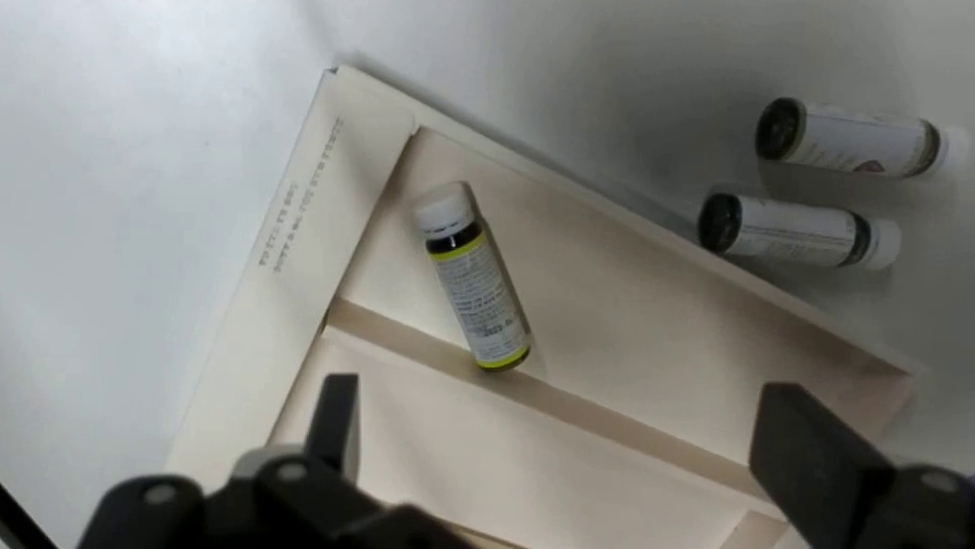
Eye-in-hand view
how far away is the white-capped bottle from the camera in this shot
Round it. -> Roughly 29 cm.
how far away is the worktop from the camera in this shot
Round it. -> Roughly 28 cm.
how far away is the divided wooden tray from the camera in this shot
Round it. -> Roughly 33 cm.
How long is the white-capped bottle, as best you can tell? Round it. -> Roughly 8 cm.
Across, is the white-capped bottle bigger than 1.3 cm? -> Yes.
